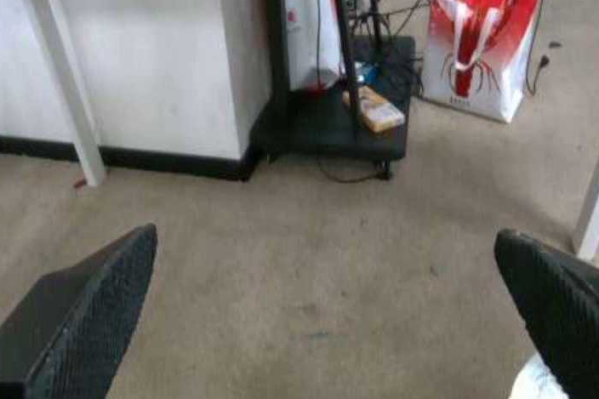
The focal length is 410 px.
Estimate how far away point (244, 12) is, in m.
0.992
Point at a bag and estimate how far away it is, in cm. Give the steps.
Position in the image: (482, 8)
Opposite edges: (428, 32), (529, 51)
Span in pixels = √((529 − 428)² + (51 − 32)²) = 103 px
True span ≈ 27.5 cm
Distance from the camera = focal length × true span / span in pixels = 410 × 27.5 / 103 = 109.5 cm
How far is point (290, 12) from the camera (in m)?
1.050
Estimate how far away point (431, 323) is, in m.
0.741
